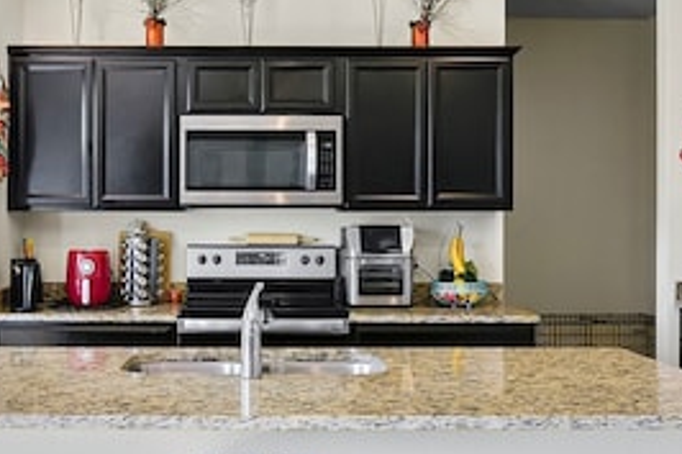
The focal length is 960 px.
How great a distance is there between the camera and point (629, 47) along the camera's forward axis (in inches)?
239

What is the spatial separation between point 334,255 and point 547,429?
2.42 meters

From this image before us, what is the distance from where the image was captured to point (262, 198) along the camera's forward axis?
13.9 feet

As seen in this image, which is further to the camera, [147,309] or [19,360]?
[147,309]

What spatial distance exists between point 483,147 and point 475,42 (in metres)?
0.51

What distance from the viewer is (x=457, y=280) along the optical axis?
4324 millimetres

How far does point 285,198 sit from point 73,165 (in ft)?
3.12

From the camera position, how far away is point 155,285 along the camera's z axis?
4.34 metres

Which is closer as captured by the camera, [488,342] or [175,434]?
[175,434]

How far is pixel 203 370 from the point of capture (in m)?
2.68

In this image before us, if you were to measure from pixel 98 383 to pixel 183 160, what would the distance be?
2076 mm

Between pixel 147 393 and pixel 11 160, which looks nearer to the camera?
pixel 147 393

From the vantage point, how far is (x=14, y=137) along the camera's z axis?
4104 mm

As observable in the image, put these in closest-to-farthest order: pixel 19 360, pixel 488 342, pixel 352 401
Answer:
pixel 352 401, pixel 19 360, pixel 488 342

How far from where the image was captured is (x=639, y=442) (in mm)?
2213

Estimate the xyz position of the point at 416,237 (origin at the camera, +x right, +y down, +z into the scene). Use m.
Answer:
(0.35, 0.05, 4.62)

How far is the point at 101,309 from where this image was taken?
405 cm

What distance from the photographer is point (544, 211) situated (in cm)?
599

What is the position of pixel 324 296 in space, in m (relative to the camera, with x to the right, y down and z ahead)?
(-0.08, 0.31, 4.37)

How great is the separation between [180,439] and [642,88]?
468 cm

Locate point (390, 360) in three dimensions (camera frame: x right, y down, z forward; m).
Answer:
(0.13, 0.37, 2.70)

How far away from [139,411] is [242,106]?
8.14 ft

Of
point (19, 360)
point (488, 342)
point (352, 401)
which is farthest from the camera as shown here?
point (488, 342)
